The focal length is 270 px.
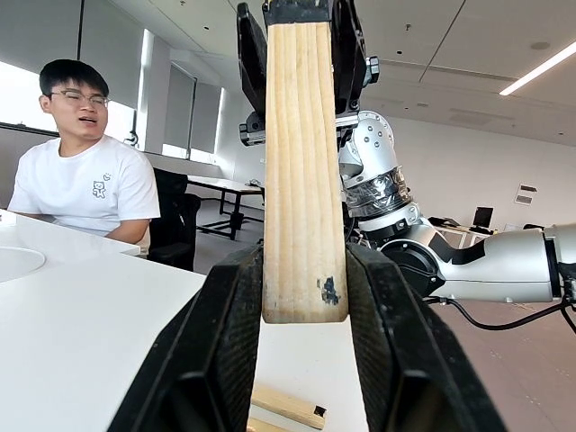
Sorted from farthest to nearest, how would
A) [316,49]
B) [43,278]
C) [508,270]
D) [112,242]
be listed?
[112,242], [43,278], [508,270], [316,49]

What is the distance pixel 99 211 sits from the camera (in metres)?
0.930

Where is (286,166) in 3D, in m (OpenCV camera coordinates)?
(-0.004, -0.025, 0.102)

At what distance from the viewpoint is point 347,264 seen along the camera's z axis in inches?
3.50

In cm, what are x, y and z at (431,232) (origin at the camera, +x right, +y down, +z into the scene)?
(15.2, -0.2, 31.1)

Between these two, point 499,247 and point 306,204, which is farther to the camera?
point 499,247

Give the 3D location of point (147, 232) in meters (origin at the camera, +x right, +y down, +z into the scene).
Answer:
(-0.546, -0.005, 0.995)

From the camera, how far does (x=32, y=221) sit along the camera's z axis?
0.866 meters

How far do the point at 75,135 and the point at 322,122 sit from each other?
43.09 inches

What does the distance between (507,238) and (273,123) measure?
0.985 feet

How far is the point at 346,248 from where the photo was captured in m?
0.094

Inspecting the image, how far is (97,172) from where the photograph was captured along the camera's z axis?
2.980 ft

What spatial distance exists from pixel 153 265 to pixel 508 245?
0.720 m

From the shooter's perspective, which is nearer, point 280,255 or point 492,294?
point 280,255

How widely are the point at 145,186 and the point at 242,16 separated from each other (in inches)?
38.39

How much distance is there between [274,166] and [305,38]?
6.4 centimetres

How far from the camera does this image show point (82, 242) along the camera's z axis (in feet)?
2.567

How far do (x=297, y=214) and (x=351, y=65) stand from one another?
4.04 inches

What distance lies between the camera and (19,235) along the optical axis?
72.5cm

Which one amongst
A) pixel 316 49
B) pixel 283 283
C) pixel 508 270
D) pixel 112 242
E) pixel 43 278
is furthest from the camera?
pixel 112 242

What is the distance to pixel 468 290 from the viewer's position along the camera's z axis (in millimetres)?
296

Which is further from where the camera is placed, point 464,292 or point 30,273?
point 30,273

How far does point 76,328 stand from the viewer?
0.418 meters
